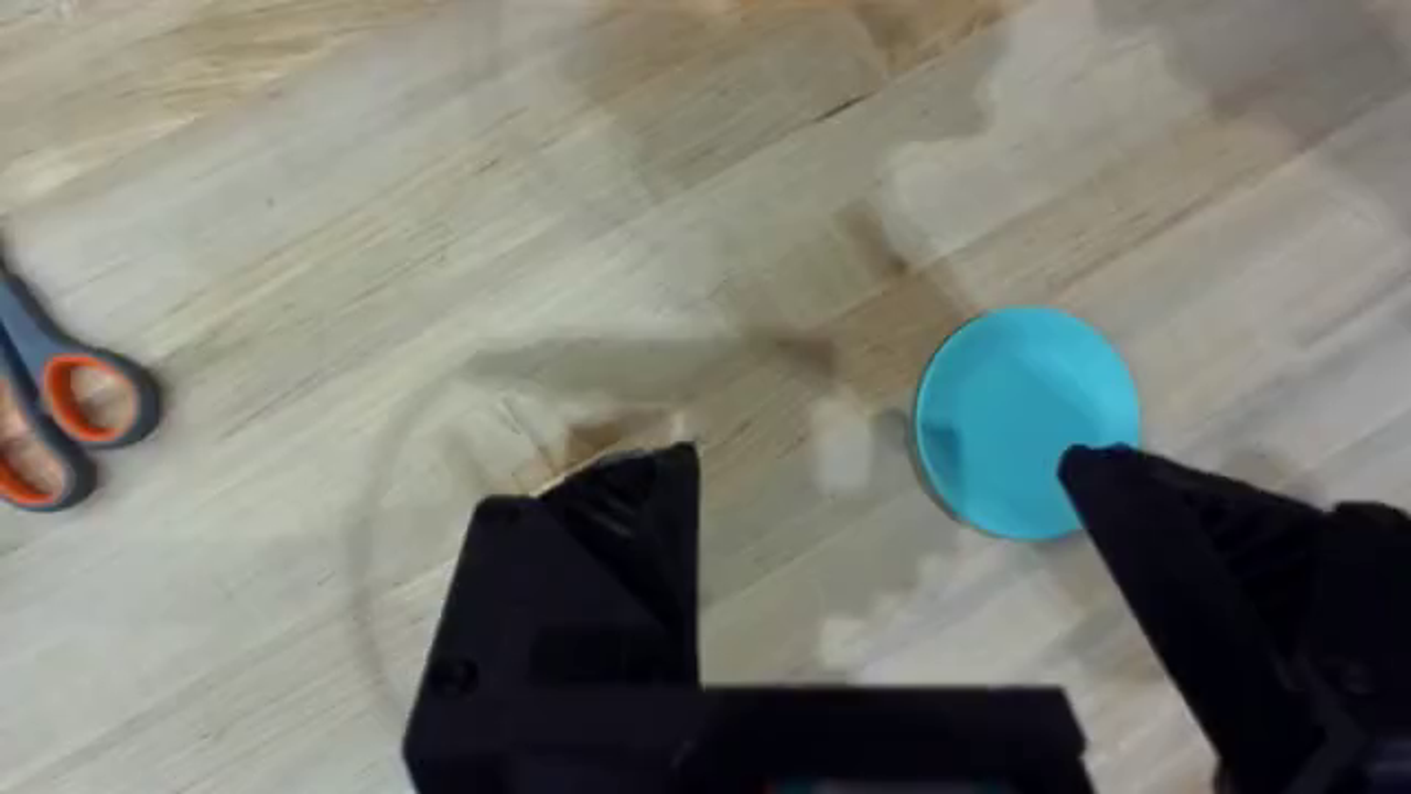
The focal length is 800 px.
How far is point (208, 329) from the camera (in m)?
0.373
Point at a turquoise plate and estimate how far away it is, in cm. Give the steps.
Pixel: (1019, 415)
Edges: (952, 517), (1089, 324)
Size in the image = sqrt((1089 - 952)^2 + (517 - 324)^2) = 237 px
Real size ≈ 11.9 cm
Depth = focal length * real size / size in the image = 800 * 11.9 / 237 = 40.2 cm
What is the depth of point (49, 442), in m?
0.353
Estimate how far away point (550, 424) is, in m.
0.385
